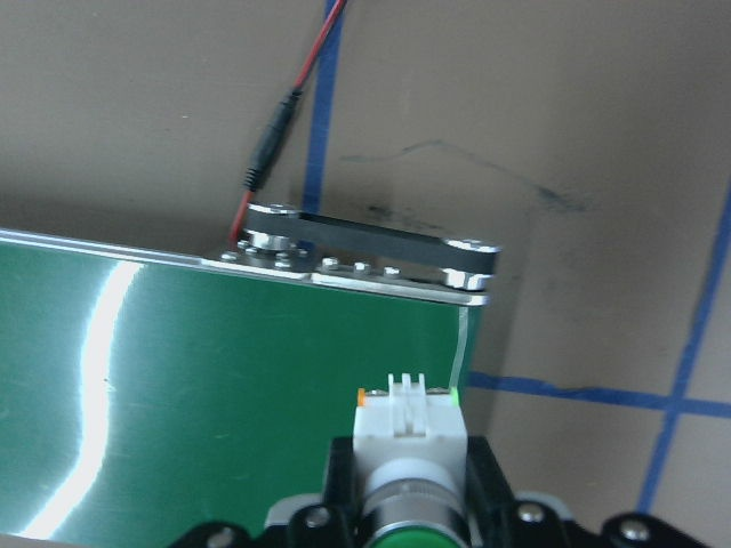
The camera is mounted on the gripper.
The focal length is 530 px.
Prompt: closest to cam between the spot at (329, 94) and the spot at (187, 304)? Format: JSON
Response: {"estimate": "spot at (187, 304)"}

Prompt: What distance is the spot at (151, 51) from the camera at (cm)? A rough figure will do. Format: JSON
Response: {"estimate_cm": 27}

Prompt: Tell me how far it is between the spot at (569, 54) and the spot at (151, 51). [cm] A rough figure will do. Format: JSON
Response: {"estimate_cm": 21}

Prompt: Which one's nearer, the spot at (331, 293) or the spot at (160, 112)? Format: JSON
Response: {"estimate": "spot at (331, 293)"}

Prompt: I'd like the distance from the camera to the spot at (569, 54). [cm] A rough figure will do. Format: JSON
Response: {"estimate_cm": 27}

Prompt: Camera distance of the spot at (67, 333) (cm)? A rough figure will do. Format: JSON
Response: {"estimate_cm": 23}

